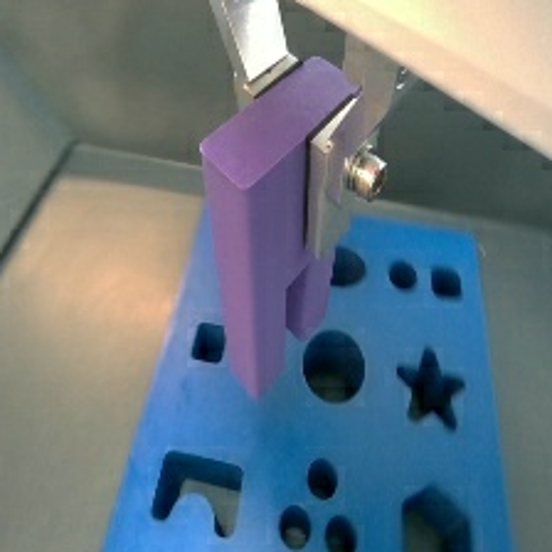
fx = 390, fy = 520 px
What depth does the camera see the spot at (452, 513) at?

The camera is 230 mm from the spot at (452, 513).

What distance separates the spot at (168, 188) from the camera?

Roughly 421 mm from the viewpoint.

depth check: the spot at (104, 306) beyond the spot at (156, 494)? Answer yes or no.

yes

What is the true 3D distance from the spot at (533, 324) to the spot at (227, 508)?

Around 286 mm.

